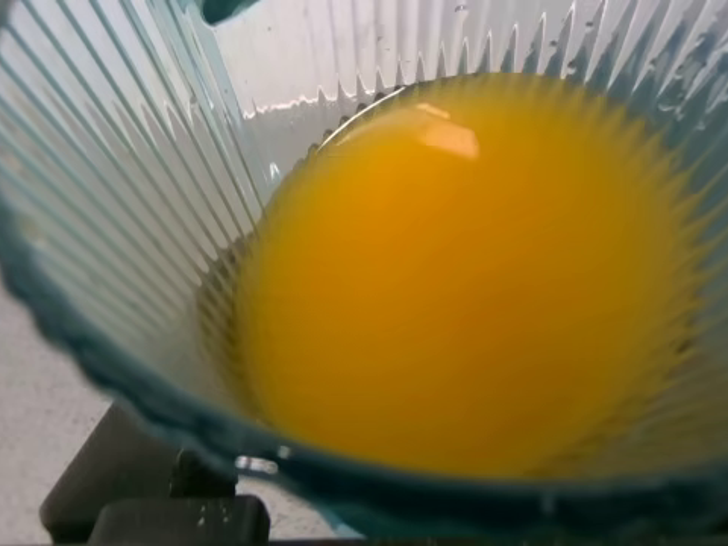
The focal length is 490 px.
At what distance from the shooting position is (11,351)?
45.1 centimetres

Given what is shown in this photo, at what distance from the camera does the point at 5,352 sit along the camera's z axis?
453 mm

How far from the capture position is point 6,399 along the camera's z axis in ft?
1.40

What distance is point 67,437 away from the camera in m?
0.38
